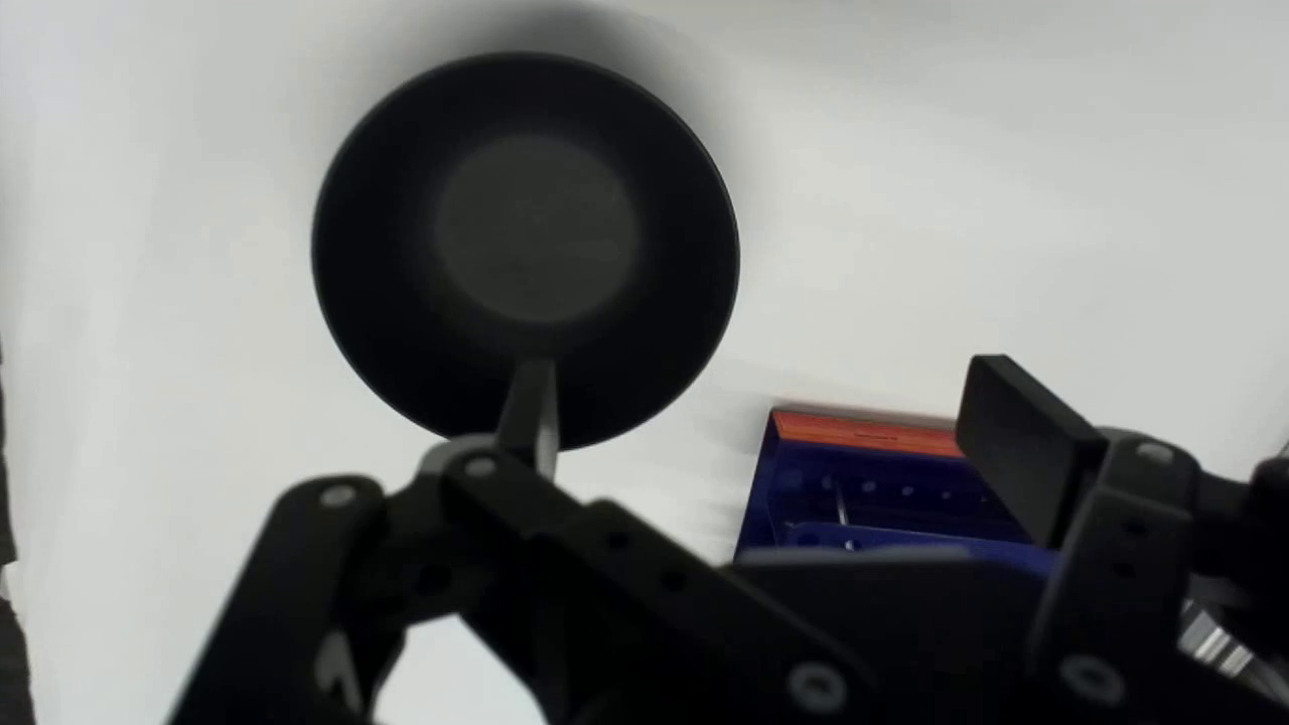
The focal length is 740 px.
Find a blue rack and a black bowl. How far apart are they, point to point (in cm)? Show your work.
Blue rack: at (886, 473), depth ≈ 40.8 cm
Black bowl: at (534, 227), depth ≈ 36.7 cm
Difference across the image ≈ 22.8 cm
Depth difference = 40.8 - 36.7 = 4.1 cm
Straight-line distance = √(difference across the image² + depth difference²) = √(22.8² + 4.1²) = 23.2 cm
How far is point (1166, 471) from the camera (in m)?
0.107
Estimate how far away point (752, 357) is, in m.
0.412
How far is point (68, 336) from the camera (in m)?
0.391
